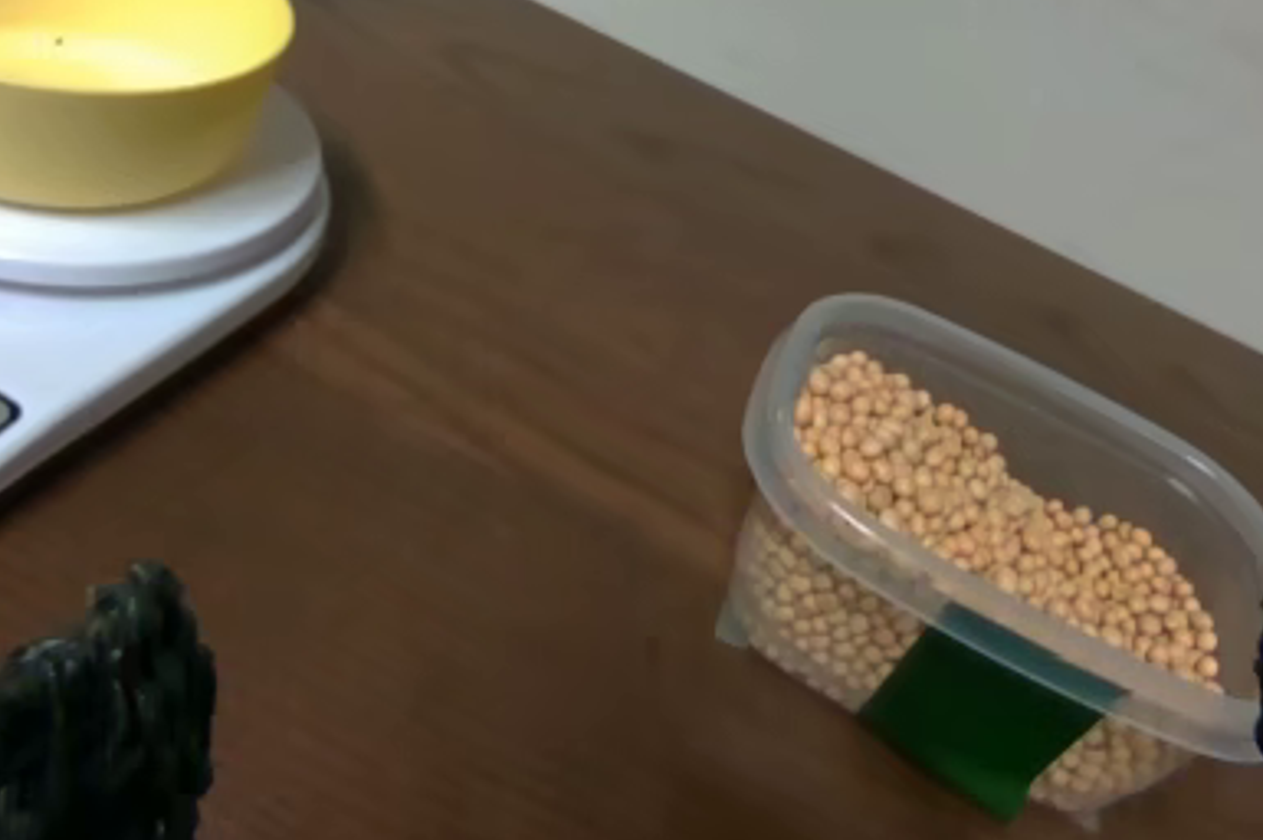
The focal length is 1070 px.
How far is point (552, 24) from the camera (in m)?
0.614
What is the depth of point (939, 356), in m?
0.336
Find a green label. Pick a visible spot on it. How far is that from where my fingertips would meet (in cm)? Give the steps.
Where the fingertips would meet: pixel (703, 667), depth ≈ 9.5 cm
Green label: pixel (959, 710), depth ≈ 26.7 cm
Ahead = object depth − fingertip depth = 26.7 − 9.5 = 17.2 cm
Right of the fingertips ≈ 6.4 cm
Down from the fingertips ≈ 7.4 cm
Total distance = √(ahead² + right² + down²) = √(17.2² + 6.4² + 7.4²) = 19.8 cm
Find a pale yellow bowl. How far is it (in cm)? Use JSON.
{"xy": [54, 34], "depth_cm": 33.8}
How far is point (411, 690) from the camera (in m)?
0.255
